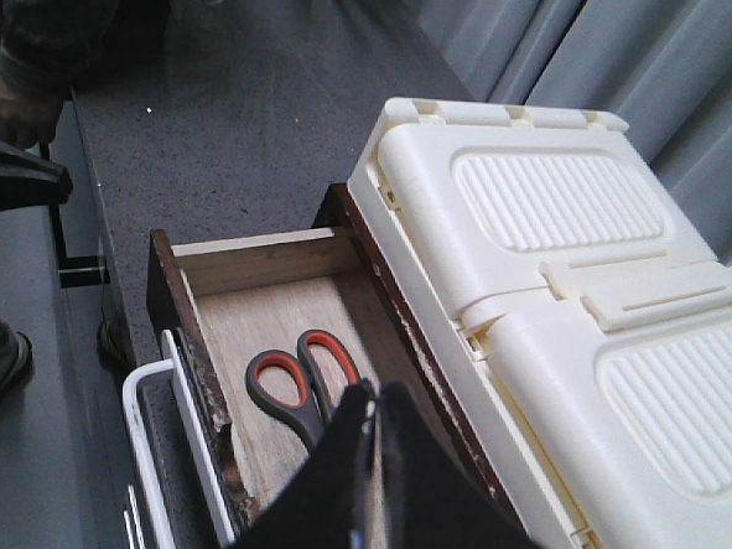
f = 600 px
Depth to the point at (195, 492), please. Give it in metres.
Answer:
0.345 metres
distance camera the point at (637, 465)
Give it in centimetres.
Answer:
27.5 centimetres
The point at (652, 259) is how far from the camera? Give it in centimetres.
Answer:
40.2 centimetres
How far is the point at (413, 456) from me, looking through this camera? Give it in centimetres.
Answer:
8.5 centimetres
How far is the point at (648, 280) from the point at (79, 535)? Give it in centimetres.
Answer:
118.6 centimetres
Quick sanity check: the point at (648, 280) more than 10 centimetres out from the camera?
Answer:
yep
